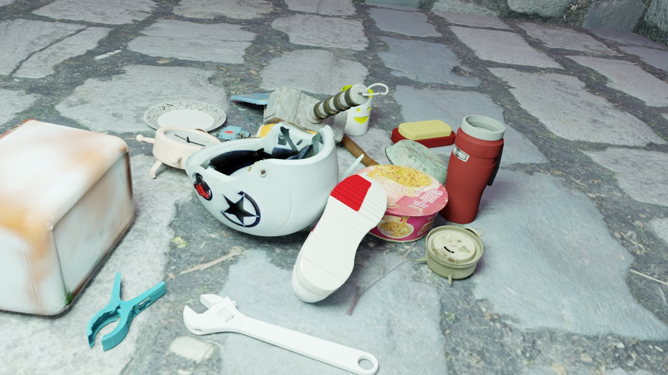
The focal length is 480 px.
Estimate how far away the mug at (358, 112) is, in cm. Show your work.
Edges: (351, 85), (354, 135)
Actual span across the view ≈ 13.0 cm
Span in the image = √((354 - 351)² + (135 - 85)²) = 50 px
Distance from the camera = focal length · actual span / span in the image = 480 · 13.0 / 50 = 124.8 cm
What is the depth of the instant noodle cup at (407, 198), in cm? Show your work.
Edges: (356, 173), (447, 200)
Actual span across the view ≈ 17.8 cm
Span in the image = √((447 - 356)² + (200 - 173)²) = 95 px
Distance from the camera = focal length · actual span / span in the image = 480 · 17.8 / 95 = 89.9 cm
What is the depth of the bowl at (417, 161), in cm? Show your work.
Edges: (385, 147), (447, 172)
Actual span across the view ≈ 14.3 cm
Span in the image = √((447 - 385)² + (172 - 147)²) = 67 px
Distance from the camera = focal length · actual span / span in the image = 480 · 14.3 / 67 = 102.4 cm
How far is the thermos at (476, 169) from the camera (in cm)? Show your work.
Edges: (486, 116), (456, 223)
Actual span across the view ≈ 21.3 cm
Span in the image = √((486 - 456)² + (223 - 116)²) = 111 px
Distance from the camera = focal length · actual span / span in the image = 480 · 21.3 / 111 = 92.1 cm
